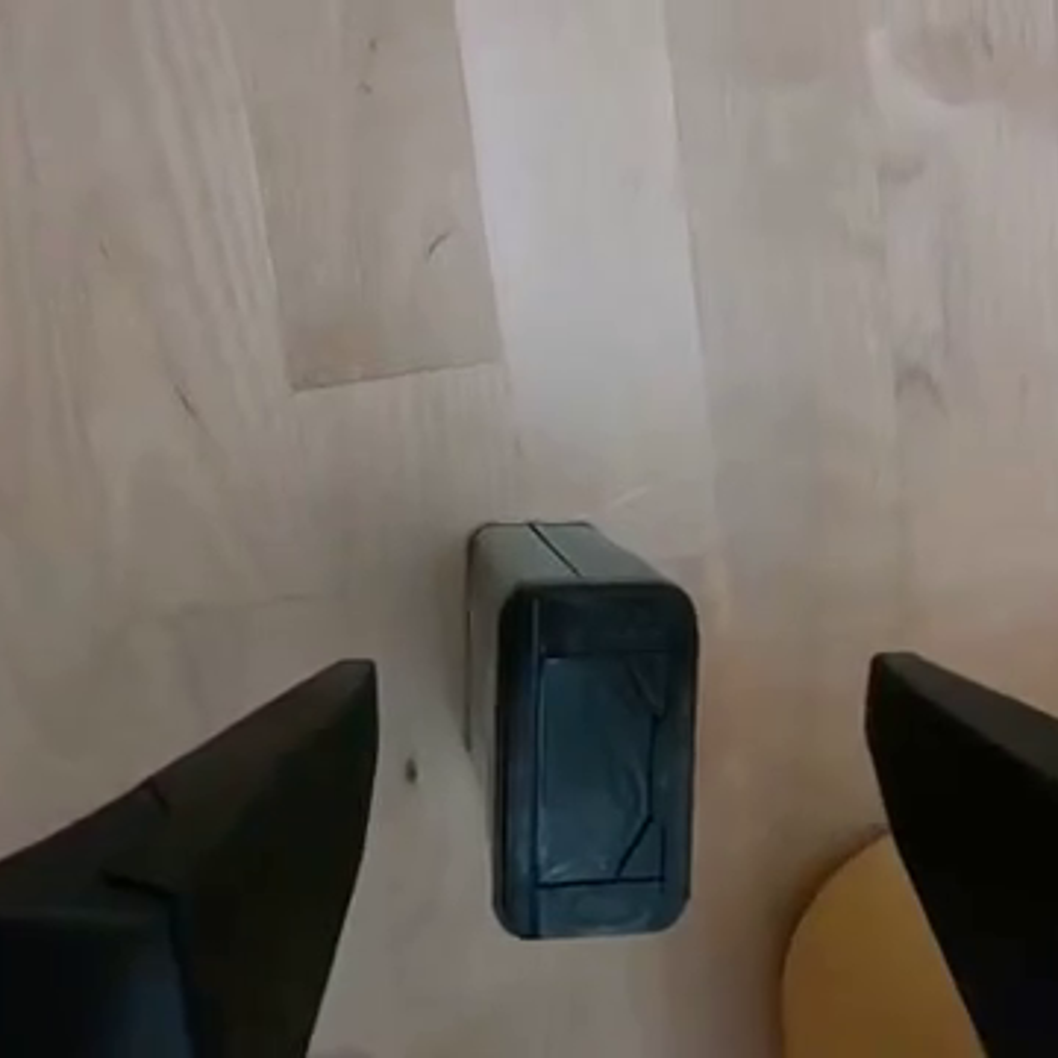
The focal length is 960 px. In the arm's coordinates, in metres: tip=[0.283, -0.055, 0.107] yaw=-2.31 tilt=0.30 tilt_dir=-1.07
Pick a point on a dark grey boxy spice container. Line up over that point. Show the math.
Dark grey boxy spice container: at (583, 721)
Spot straight below the gripper: (584, 651)
Gap right in the picture ≈ 0.000 m
Gap up in the picture ≈ -0.011 m
Picture right, in the arm's axes = (cos(yaw), sin(yaw)) = (cos(-2.31), sin(-2.31)) = (-0.674, -0.739)
Picture up, in the arm's axes = (-sin(yaw), cos(yaw)) = (0.739, -0.674)
Move = gap right × picture right + gap up × picture up = 0.000 × (-0.674, -0.739) + (-0.011) × (0.739, -0.674) = (-0.008, 0.007) m
Target = tip + move = (0.283, -0.055) + (-0.008, 0.007) = (0.275, -0.048) m
Distance to move = √((-0.008)² + 0.007²) = 0.011 m
Lined up already (within 0.02 m)? 0.011 < 0.02, so yes
